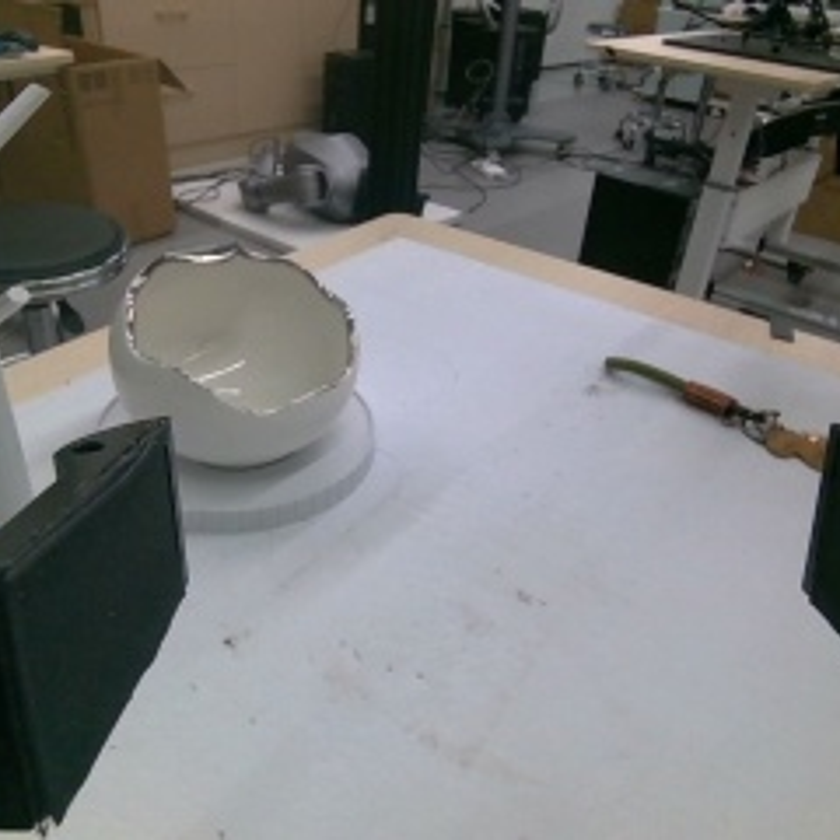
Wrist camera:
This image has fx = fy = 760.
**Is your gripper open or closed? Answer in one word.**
Open

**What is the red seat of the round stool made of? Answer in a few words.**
The stool's seat is dark, not red.

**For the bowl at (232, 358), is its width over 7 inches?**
no

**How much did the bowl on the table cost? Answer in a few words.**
Can't tell from the photo.

